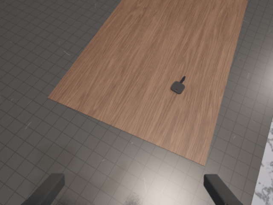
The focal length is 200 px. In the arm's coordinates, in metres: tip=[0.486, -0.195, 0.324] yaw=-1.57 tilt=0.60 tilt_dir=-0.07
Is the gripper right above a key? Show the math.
Key: pixel (178, 86)
Where the gripper would land if it went straight down: (129, 197)
Gap right in the picture ≈ 0.106 m
Gap up in the picture ≈ 0.229 m
Picture right, in the arm's axes = (cos(yaw), sin(yaw)) = (cos(-1.57), sin(-1.57)) = (0.001, -1.000)
Picture up, in the arm's axes = (-sin(yaw), cos(yaw)) = (1.000, 0.001)
Move = gap right × picture right + gap up × picture up = 0.106 × (0.001, -1.000) + 0.229 × (1.000, 0.001) = (0.229, -0.106) m
Goal = tip + move = (0.486, -0.195) + (0.229, -0.106) = (0.715, -0.301) m
Length of the move = √(0.229² + (-0.106)²) = 0.252 m
Lined up (within 0.02 m)? 0.252 ≥ 0.02, so no
